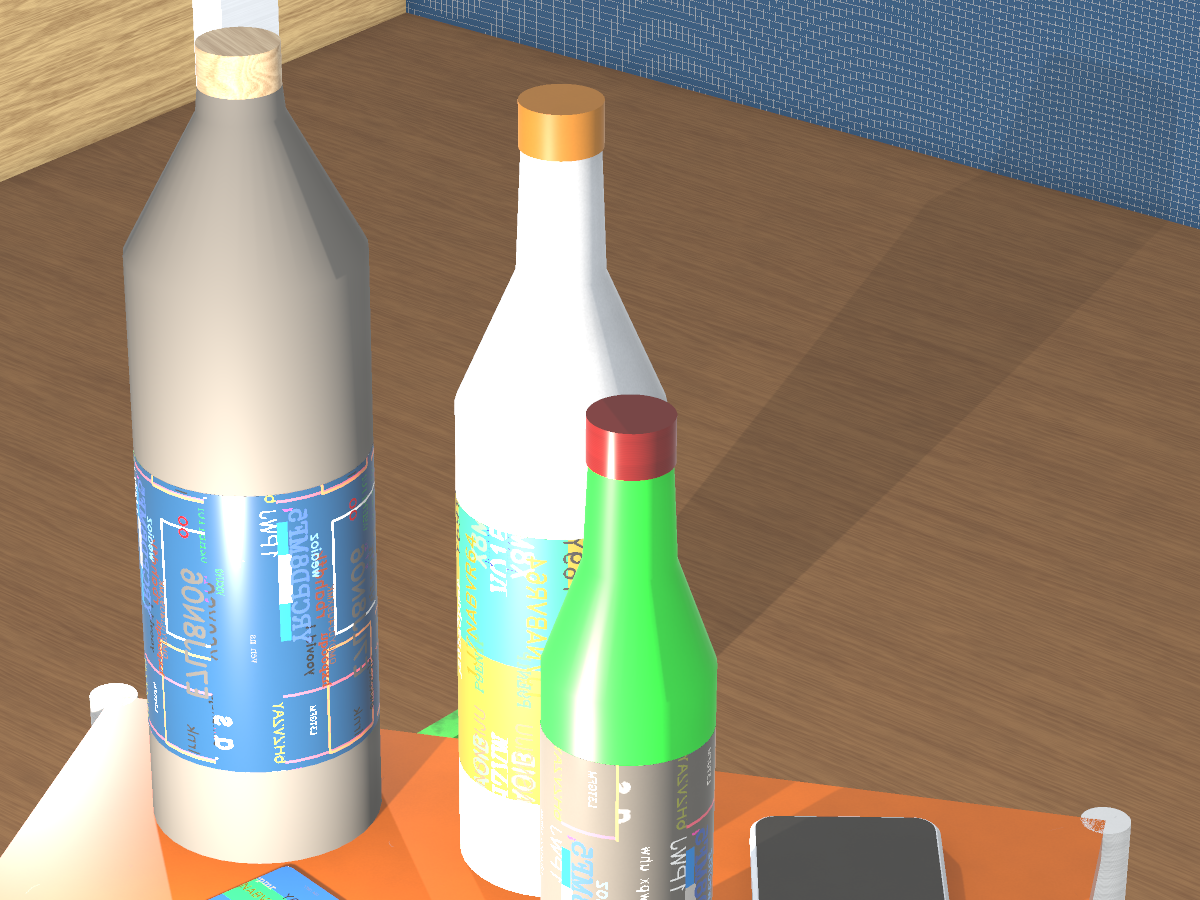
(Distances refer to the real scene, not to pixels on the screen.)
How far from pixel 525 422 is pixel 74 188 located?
3.919 metres

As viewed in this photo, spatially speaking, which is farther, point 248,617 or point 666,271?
point 666,271

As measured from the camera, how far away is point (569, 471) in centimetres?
130.1

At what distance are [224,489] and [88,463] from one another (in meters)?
3.089

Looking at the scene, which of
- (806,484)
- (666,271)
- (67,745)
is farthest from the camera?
(666,271)

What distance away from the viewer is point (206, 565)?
1345mm

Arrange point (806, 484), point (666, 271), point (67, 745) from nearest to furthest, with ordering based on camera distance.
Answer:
1. point (67, 745)
2. point (806, 484)
3. point (666, 271)

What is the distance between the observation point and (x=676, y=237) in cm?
499.8

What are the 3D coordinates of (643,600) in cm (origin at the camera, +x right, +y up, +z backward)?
(1.4, -5.0, -122.9)

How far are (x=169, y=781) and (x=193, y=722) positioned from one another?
3.5 cm

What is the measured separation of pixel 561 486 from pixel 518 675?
0.080 meters

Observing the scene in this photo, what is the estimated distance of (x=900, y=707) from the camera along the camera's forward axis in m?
3.887

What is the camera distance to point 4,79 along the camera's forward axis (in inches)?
201.13

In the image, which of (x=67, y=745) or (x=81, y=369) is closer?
(x=67, y=745)

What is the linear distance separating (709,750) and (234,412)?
209 millimetres

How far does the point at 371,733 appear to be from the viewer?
4.621 ft

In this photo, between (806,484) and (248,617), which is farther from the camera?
(806,484)

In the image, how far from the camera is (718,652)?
13.087ft

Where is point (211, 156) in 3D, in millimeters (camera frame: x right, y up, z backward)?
(-135, 102, -1298)

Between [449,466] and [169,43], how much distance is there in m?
1.233

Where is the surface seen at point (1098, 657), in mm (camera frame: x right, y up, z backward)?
(533, -222, -3984)

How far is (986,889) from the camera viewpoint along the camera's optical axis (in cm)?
138.6

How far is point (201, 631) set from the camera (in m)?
1.359
